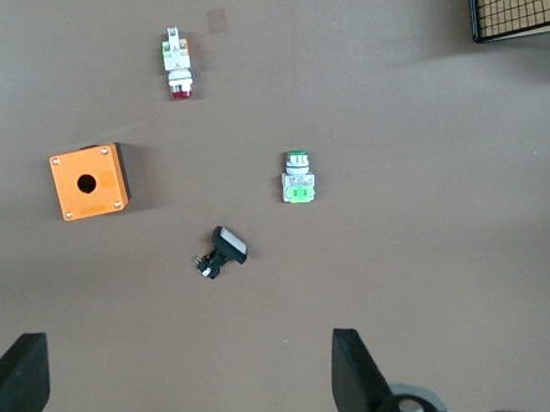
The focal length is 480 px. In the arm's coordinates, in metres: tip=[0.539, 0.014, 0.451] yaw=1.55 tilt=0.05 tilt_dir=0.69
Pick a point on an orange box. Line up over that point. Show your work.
Orange box: at (88, 174)
Spot straight below the gripper: (204, 164)
Error right in the picture: about -0.133 m
Error up in the picture: about 0.000 m
Picture right, in the arm's axes = (cos(yaw), sin(yaw)) = (cos(1.55), sin(1.55)) = (0.021, 1.000)
Picture up, in the arm's axes = (-sin(yaw), cos(yaw)) = (-1.000, 0.021)
Move = error right * picture right + error up * picture up = -0.133 * (0.021, 1.000) + 0.000 * (-1.000, 0.021) = (-0.003, -0.133) m
New position = tip + move = (0.539, 0.014) + (-0.003, -0.133) = (0.536, -0.119) m
Distance to move = sqrt((-0.003)^2 + (-0.133)^2) = 0.133 m
Lined up before moving (within 0.02 m)? 0.133 >= 0.02, so no
